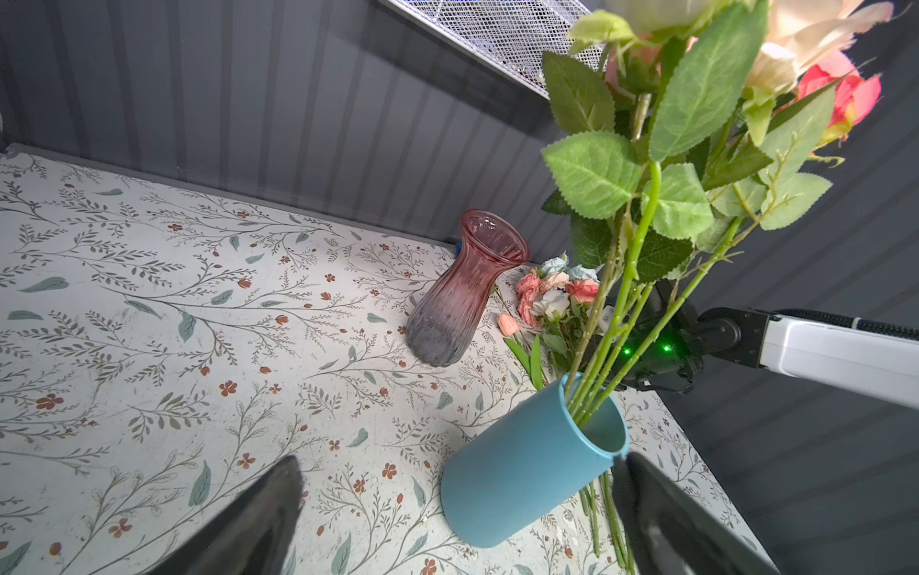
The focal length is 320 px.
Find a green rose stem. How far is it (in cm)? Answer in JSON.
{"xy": [725, 244], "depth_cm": 23.8}
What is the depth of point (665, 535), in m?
0.07
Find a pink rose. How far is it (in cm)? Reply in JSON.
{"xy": [585, 288], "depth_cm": 68.6}
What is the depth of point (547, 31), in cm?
51.0
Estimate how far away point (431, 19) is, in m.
0.39
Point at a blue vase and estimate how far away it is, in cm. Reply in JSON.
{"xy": [531, 460], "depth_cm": 27.3}
